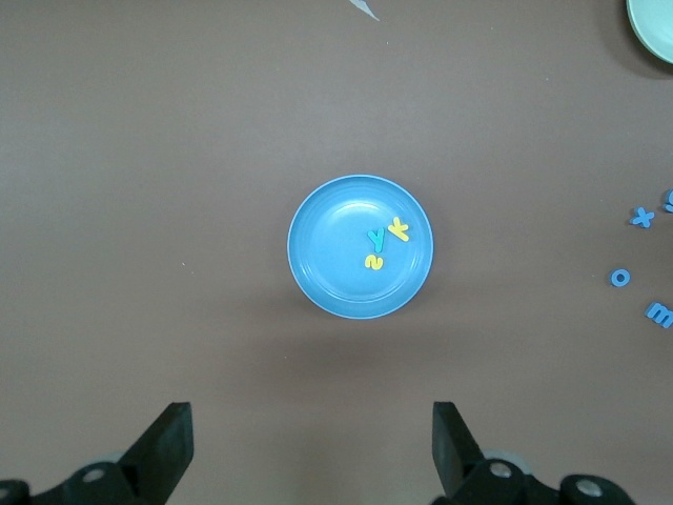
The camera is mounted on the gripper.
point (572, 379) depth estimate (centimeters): 59.3
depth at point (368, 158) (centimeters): 56.1
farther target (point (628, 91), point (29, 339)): point (29, 339)
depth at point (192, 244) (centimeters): 58.8
